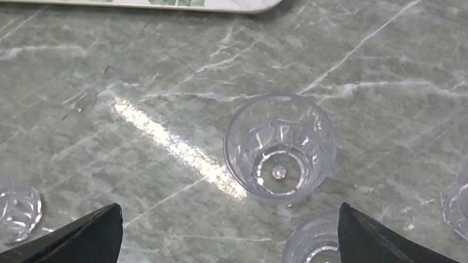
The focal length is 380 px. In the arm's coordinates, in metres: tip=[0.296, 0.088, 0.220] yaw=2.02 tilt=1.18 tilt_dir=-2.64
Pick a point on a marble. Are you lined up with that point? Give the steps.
Marble: pixel (412, 35)
Going straight down, the gripper lands at: (264, 255)
Error right in the picture: about 0.157 m
Error up in the picture: about 0.221 m
Picture right, in the arm's axes = (cos(yaw), sin(yaw)) = (cos(2.02), sin(2.02)) = (-0.434, 0.901)
Picture up, in the arm's axes = (-sin(yaw), cos(yaw)) = (-0.901, -0.434)
Move = error right * picture right + error up * picture up = 0.157 * (-0.434, 0.901) + 0.221 * (-0.901, -0.434) = (-0.267, 0.046) m
Goal = tip + move = (0.296, 0.088) + (-0.267, 0.046) = (0.029, 0.134) m
Distance to move = sqrt((-0.267)^2 + 0.046^2) = 0.271 m
Lined up (within 0.02 m)? 0.271 >= 0.02, so no
